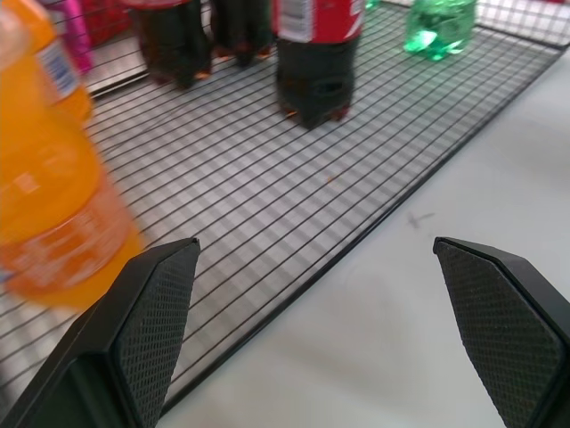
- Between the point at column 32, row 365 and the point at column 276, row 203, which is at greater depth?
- The point at column 276, row 203 lies farther out.
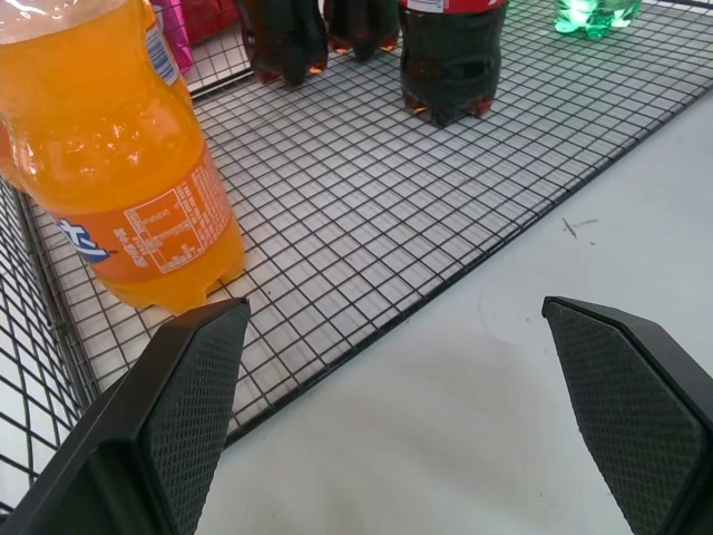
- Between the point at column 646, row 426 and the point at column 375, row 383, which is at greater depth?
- The point at column 375, row 383 lies farther out.
